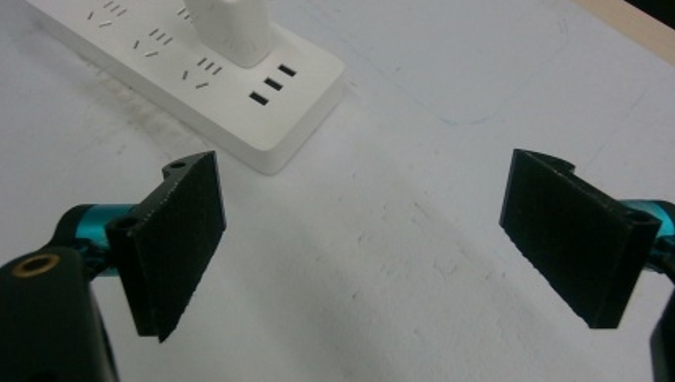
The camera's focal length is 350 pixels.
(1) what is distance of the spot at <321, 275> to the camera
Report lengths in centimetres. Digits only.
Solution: 19.8
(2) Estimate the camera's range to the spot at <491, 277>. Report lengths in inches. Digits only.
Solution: 8.1
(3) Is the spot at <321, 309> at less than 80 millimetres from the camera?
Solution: no
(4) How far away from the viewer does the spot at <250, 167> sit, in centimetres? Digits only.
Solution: 22.4
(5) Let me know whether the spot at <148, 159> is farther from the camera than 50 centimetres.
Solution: no
